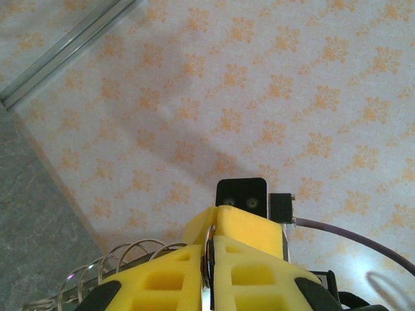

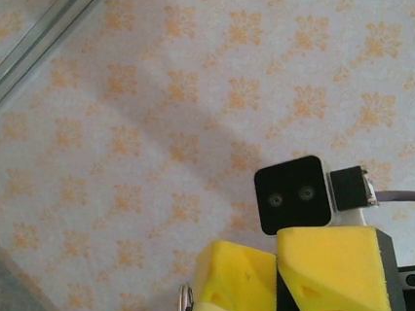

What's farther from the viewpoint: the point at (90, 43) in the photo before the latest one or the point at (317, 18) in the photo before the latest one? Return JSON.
{"answer": "point at (90, 43) in the photo before the latest one"}
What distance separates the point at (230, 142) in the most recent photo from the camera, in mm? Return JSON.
{"answer_mm": 589}
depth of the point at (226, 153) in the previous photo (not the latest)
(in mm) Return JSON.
{"answer_mm": 556}
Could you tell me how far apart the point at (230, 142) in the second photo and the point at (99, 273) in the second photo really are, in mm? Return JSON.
{"answer_mm": 312}
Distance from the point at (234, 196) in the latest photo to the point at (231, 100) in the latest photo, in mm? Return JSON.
{"answer_mm": 147}
